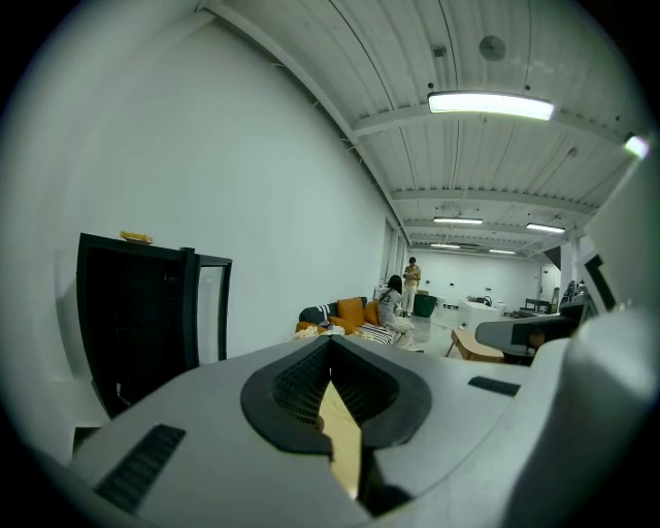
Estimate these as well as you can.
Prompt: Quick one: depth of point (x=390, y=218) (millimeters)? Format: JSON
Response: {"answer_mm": 3762}

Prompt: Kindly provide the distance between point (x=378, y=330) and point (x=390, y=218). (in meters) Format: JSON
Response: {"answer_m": 2.961}

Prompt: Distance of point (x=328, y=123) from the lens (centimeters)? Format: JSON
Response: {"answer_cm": 143.5}

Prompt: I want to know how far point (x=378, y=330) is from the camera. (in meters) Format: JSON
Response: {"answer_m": 1.751}

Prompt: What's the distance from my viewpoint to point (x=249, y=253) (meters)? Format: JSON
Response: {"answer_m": 0.917}

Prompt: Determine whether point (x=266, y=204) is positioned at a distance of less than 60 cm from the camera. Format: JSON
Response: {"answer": false}

